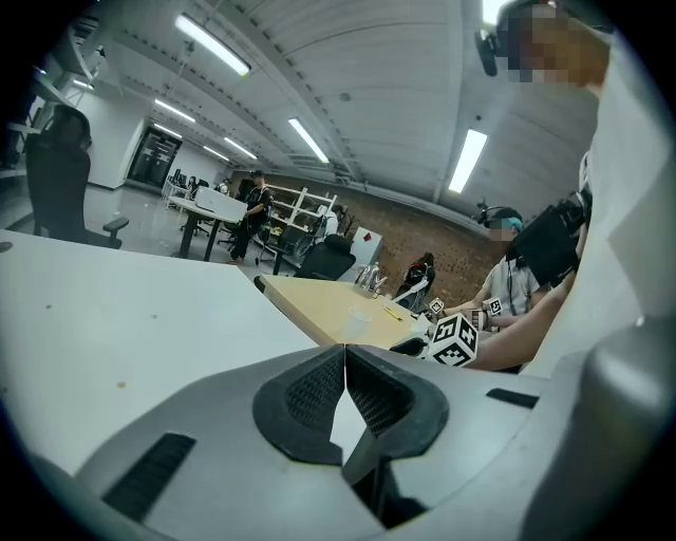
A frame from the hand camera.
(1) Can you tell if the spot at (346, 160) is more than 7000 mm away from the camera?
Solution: no
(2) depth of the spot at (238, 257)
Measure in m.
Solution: 2.500 m
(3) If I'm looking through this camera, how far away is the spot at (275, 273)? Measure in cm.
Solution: 141.0 cm
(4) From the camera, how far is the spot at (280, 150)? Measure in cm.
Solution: 337.7 cm
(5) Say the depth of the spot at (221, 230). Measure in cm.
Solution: 344.9 cm
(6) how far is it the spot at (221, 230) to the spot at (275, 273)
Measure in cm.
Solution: 332.7 cm
